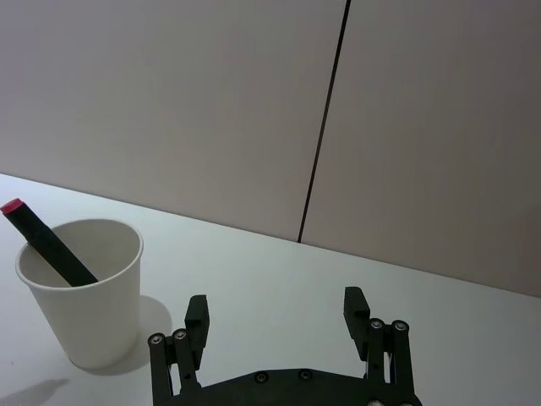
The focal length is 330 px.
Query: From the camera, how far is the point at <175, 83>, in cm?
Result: ~41.6 cm
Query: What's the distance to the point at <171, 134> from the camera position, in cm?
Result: ~45.6 cm
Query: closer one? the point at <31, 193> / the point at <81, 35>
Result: the point at <81, 35>
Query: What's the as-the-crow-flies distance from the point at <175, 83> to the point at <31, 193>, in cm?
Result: ~31.6 cm
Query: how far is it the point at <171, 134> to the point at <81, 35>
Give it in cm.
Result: ~15.8 cm
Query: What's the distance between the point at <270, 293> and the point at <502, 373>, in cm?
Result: ~27.3 cm
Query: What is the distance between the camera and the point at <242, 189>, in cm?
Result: ~47.7 cm
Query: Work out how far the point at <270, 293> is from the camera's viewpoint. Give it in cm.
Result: ~41.4 cm
